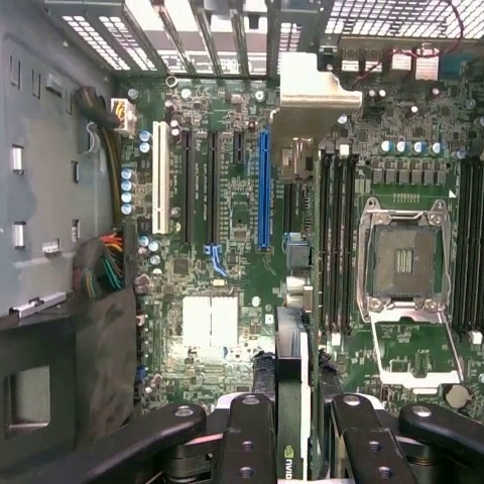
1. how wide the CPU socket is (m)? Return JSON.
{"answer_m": 0.08}
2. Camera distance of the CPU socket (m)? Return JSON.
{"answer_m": 0.32}
